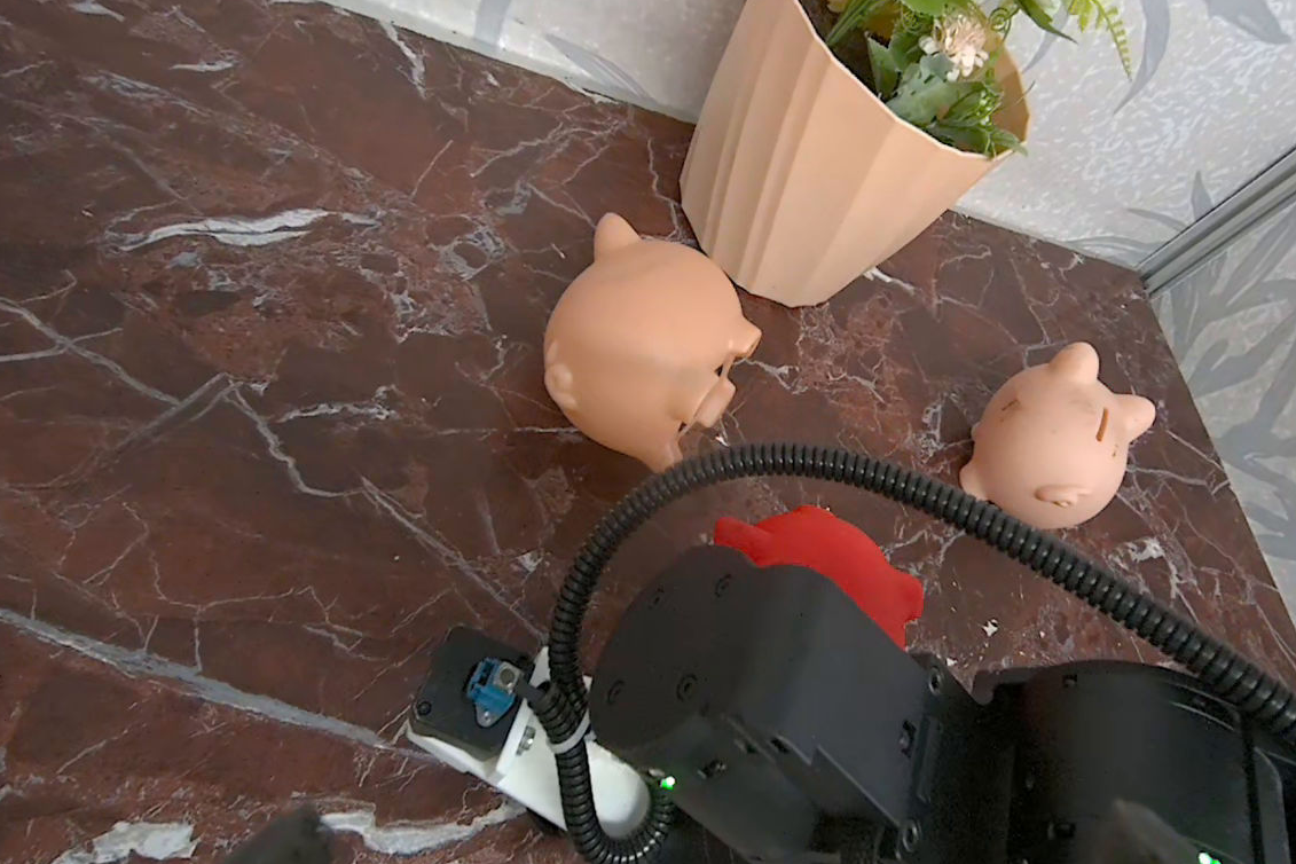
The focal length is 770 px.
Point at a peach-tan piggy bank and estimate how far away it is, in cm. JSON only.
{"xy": [645, 339], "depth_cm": 39.0}
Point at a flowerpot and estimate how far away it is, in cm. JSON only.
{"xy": [814, 181], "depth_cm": 47.2}
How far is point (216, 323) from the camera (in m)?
0.387
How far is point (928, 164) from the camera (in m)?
0.442
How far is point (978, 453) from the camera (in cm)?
58.6
